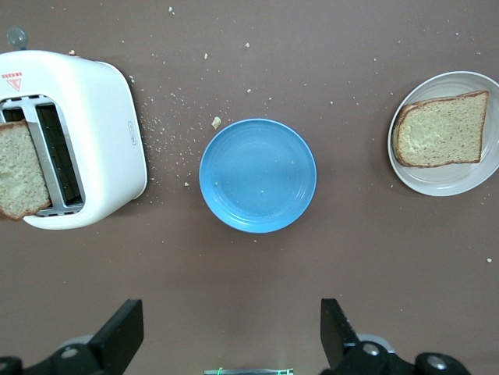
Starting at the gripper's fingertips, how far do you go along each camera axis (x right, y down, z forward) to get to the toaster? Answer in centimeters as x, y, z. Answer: [-20.2, -16.9, 19.1]
